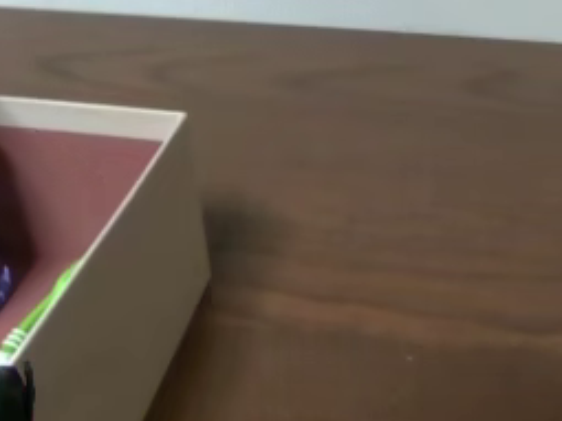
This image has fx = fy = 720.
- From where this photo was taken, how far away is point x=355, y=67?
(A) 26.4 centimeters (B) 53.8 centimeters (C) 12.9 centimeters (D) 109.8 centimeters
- (B) 53.8 centimeters
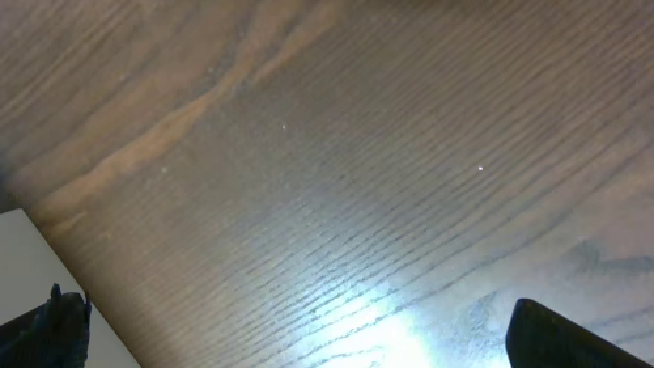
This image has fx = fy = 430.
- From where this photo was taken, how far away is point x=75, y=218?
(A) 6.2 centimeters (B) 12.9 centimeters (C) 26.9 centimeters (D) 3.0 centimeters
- (C) 26.9 centimeters
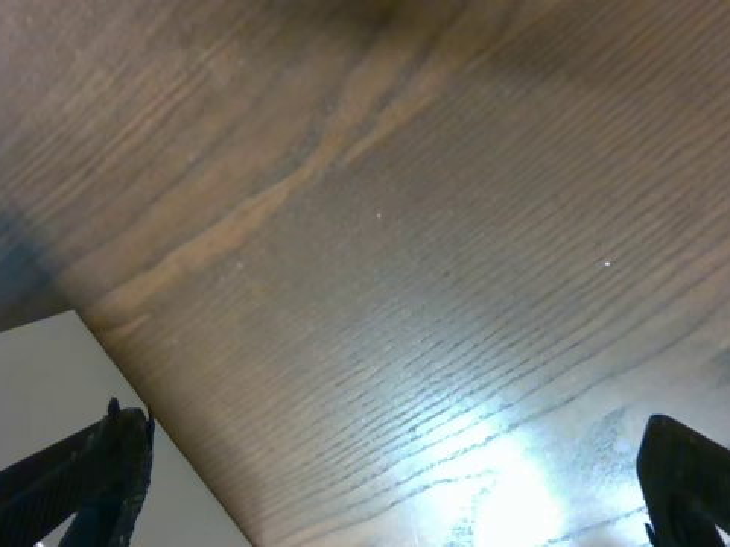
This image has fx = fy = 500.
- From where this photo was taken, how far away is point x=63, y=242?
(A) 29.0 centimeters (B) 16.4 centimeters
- (A) 29.0 centimeters
